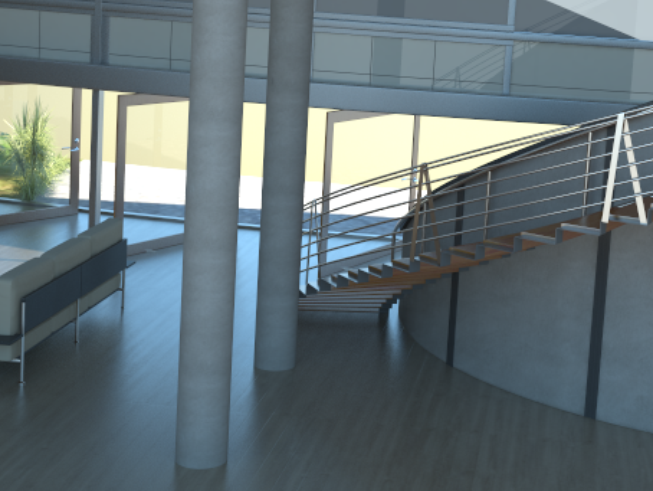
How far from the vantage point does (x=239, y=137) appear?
30.3 feet

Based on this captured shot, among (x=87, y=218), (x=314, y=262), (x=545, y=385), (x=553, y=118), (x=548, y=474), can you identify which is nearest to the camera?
(x=548, y=474)

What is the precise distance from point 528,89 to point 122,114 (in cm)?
481

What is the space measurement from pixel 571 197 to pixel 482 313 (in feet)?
5.08

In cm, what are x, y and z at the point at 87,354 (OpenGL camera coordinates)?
(-216, -98, -1216)

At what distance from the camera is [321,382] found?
11.6m

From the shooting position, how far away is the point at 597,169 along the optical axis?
413 inches

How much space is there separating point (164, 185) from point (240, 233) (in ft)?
5.19

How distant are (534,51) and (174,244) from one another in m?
5.21

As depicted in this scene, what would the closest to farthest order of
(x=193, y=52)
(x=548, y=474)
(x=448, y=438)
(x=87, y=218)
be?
(x=193, y=52), (x=548, y=474), (x=448, y=438), (x=87, y=218)

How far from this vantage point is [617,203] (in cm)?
1041

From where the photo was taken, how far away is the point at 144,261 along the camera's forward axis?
15.7 m

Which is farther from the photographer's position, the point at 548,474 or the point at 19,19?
the point at 19,19

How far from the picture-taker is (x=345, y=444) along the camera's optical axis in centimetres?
1018

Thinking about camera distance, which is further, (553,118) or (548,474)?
(553,118)

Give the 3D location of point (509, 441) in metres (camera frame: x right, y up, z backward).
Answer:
(1.48, -1.57, -10.32)

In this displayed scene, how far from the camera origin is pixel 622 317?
10551 mm

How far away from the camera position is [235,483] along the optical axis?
941 cm

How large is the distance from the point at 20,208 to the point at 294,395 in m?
7.51

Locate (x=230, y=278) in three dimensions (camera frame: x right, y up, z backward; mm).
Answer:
(-679, -231, -9426)

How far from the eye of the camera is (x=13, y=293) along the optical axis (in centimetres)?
1114

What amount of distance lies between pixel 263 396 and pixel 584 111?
5.72 metres

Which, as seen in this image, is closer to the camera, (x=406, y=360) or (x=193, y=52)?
(x=193, y=52)
